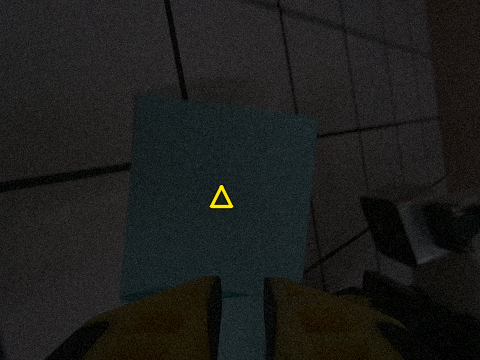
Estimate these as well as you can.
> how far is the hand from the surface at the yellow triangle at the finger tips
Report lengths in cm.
around 6.6 cm
